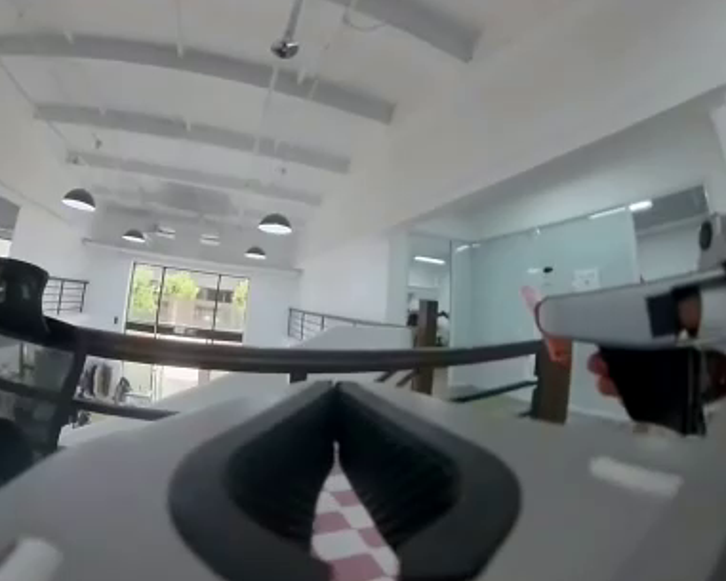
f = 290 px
i need the depth for the surface at (380, 164)
(Unit: metres)

Around 3.90 m

For this image, is the camera closer to the surface at (538, 10) or not, when compared with the surface at (452, 334)? Write 1 for yes and 0 for no.

1

Depth-wise, the surface at (336, 42) or the surface at (174, 111): which comes first?

The surface at (336, 42)

The surface at (486, 263) is less than 5.9 m from camera, true? Write 1 for yes and 0 for no.

1

